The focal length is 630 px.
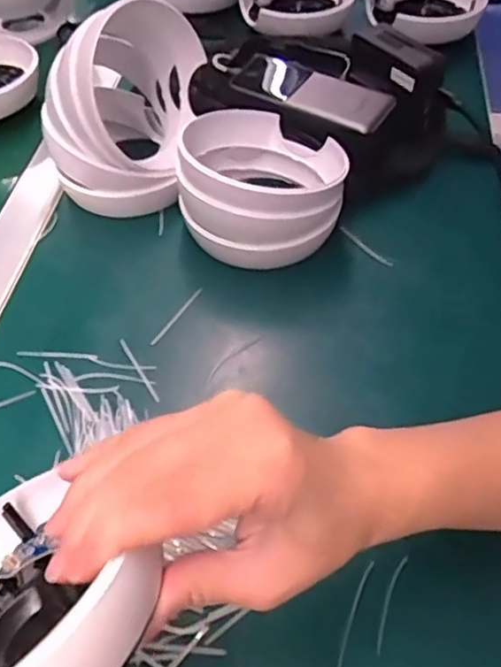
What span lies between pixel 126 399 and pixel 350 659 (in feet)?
0.605

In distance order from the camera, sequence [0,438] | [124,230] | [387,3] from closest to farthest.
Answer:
[0,438], [124,230], [387,3]

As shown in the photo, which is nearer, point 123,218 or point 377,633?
point 377,633

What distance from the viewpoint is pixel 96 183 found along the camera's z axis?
45.8 centimetres

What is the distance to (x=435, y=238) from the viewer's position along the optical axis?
47.2 cm

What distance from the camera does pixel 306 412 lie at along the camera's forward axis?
384mm

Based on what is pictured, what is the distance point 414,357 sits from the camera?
0.408 meters

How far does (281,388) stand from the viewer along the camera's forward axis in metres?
0.391

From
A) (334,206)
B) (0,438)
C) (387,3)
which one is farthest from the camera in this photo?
(387,3)

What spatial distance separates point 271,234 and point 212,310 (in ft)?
0.205

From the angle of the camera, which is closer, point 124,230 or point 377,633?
point 377,633

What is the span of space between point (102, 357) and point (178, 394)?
5.7cm

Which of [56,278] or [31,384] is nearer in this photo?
[31,384]

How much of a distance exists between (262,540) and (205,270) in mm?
260

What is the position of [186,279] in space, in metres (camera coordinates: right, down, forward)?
(-0.044, -0.036, 0.429)

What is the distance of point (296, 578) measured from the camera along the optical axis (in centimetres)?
21.7

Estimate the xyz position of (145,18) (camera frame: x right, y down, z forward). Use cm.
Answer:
(-7.7, -23.2, 45.9)

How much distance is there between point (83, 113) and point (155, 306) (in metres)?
0.139

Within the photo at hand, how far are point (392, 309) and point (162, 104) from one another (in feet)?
0.851

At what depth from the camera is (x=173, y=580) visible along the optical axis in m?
0.211

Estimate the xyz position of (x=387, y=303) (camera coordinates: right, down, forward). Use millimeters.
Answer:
(92, -20, 431)

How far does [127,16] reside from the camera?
46.1 cm

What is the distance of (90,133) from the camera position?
427 millimetres
